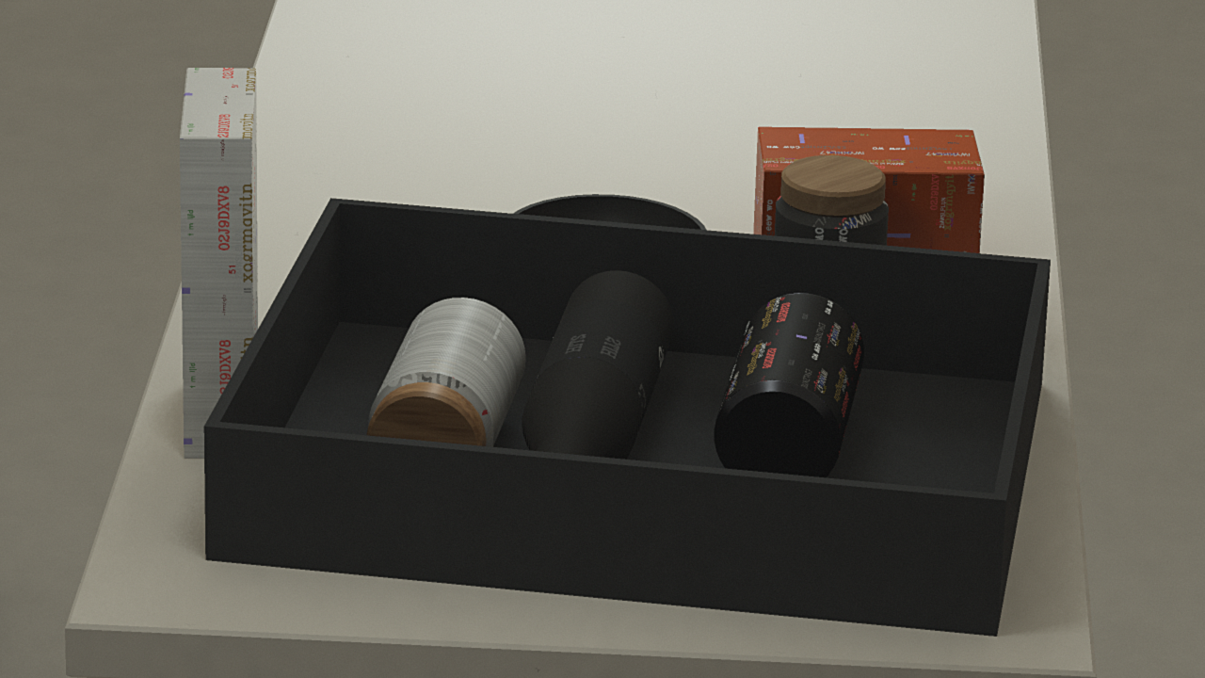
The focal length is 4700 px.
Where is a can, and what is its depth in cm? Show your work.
Pixel: (791, 388)
Opposite edges: (731, 371), (852, 403)
Size in pixels = sqrt((852 - 731)^2 + (403 - 371)^2) = 125 px
Actual size: about 6.5 cm
Distance from the camera = focal length * actual size / size in pixels = 4700 * 6.5 / 125 = 244.4 cm
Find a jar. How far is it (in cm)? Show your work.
Pixel: (451, 376)
Opposite edges: (395, 356), (510, 404)
Size in pixels = sqrt((510 - 395)^2 + (404 - 356)^2) = 125 px
Actual size: about 6.5 cm
Distance from the camera = focal length * actual size / size in pixels = 4700 * 6.5 / 125 = 244.4 cm
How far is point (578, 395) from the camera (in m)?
2.422
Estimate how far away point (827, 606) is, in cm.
232.5
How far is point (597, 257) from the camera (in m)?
2.591
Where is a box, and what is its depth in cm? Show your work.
Pixel: (216, 237)
Opposite edges: (217, 68), (219, 396)
Size in pixels = sqrt((219 - 217)^2 + (396 - 68)^2) = 328 px
Actual size: about 17.4 cm
Distance from the camera = focal length * actual size / size in pixels = 4700 * 17.4 / 328 = 249.3 cm
